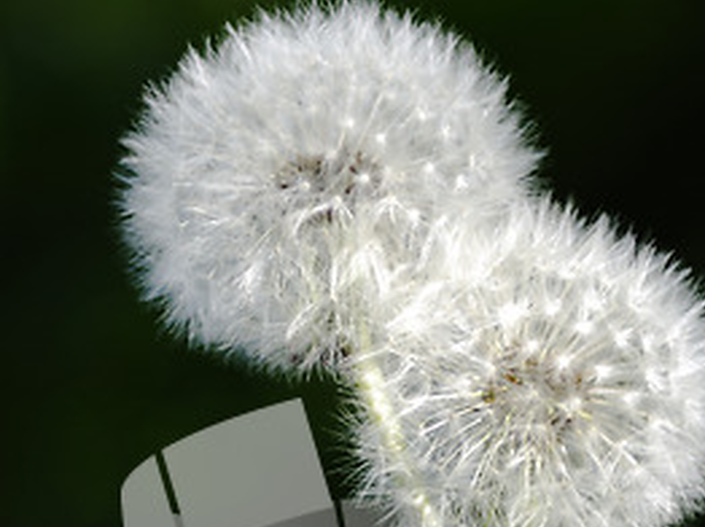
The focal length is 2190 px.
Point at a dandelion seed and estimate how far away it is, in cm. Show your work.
Location: (310, 170)
Edges: (143, 278), (477, 63)
Apparent span = √((477 - 143)² + (278 - 63)²) = 397 px
Physical span ≈ 4.4 cm
Depth = focal length · physical span / apparent span = 2190 · 4.4 / 397 = 24.3 cm
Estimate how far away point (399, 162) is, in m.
0.24
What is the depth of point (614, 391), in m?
0.23
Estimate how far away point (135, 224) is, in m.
0.26
